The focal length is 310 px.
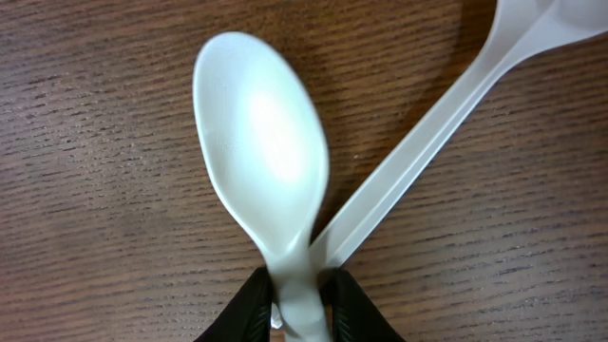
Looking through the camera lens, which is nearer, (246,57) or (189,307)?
(246,57)

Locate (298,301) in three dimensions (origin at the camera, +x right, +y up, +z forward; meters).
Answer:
(-0.001, -0.039, 0.091)

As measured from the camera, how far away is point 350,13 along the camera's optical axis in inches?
3.19

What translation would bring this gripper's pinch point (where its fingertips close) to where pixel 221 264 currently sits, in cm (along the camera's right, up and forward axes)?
(-2.5, 0.5, 0.2)

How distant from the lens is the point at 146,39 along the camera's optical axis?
84 mm

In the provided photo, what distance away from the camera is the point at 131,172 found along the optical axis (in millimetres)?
92

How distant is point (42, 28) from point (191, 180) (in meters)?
0.06

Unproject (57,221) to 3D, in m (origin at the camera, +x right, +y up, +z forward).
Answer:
(-0.077, -0.016, 0.096)

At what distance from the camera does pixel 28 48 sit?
0.09 m

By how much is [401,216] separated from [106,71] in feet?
0.31

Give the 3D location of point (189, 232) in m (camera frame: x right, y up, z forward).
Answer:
(-0.035, -0.019, 0.095)

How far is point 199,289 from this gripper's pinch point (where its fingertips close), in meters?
0.03

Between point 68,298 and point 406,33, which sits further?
point 68,298

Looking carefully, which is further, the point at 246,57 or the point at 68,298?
the point at 68,298

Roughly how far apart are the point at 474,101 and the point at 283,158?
0.05 meters

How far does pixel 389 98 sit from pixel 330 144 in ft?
0.07

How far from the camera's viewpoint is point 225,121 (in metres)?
0.08

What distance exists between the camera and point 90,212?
0.312 ft

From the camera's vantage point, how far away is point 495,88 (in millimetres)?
84

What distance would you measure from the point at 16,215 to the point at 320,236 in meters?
0.10

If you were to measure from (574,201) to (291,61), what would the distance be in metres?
0.09

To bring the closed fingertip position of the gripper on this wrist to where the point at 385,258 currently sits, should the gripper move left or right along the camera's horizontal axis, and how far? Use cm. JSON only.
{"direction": "right", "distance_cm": 2.6}

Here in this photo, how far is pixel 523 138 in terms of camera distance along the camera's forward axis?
8.6 centimetres

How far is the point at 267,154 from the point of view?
0.277ft
